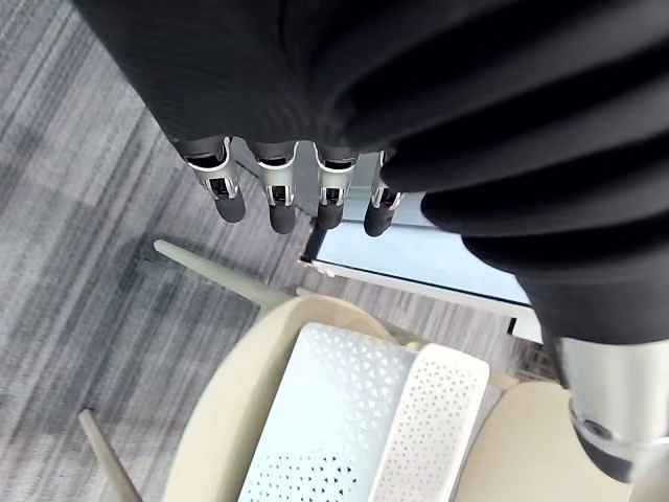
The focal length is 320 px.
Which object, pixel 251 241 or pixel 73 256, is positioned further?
pixel 251 241

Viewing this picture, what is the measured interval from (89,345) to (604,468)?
2.446ft

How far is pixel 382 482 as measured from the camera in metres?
0.478

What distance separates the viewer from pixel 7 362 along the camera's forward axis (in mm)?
511

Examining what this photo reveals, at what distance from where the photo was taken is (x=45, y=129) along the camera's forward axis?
490mm

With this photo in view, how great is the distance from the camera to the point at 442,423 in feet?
1.469

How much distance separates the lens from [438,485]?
43.6 cm

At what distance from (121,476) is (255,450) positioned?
0.274 metres

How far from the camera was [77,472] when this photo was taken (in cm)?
61.8

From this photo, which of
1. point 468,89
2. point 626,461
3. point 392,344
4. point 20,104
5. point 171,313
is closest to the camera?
point 468,89

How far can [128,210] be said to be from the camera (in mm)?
589

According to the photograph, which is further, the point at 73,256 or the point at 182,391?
the point at 182,391

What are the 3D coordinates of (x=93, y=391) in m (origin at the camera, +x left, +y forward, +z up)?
(0.481, 0.610, -0.248)

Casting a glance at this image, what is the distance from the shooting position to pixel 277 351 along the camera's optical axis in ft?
1.151

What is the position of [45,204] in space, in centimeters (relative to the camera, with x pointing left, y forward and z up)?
(48.1, 50.8, 9.5)

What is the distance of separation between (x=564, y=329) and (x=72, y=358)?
756 millimetres

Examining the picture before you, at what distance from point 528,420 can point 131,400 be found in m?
0.752

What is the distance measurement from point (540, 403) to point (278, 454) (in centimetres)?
39.8

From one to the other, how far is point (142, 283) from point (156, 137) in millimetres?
286

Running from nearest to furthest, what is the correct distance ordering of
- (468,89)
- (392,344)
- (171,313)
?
(468,89)
(392,344)
(171,313)

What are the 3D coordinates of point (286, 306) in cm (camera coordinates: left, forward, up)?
(6.1, 34.6, -4.8)

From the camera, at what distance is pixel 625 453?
4.81 inches

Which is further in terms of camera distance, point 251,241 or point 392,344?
point 251,241
